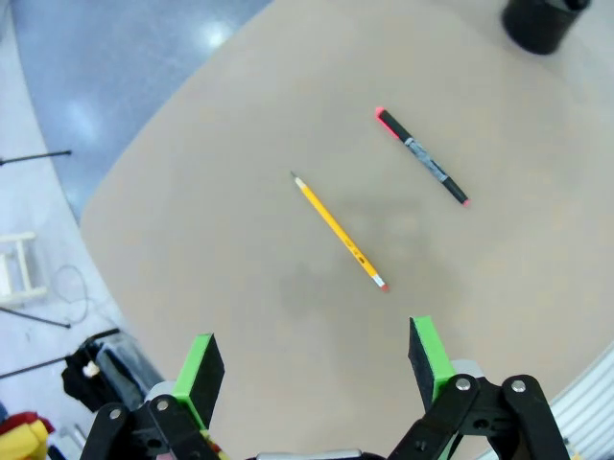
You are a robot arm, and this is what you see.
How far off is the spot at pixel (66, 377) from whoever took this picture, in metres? 1.356
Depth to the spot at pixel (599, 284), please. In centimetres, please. 29.2
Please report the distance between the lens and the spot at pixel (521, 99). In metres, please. 0.313
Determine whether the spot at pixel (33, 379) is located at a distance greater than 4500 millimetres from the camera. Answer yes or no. No
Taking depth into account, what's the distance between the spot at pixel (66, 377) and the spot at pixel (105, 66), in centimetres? 173.5
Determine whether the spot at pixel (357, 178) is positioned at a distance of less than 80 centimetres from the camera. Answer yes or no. Yes
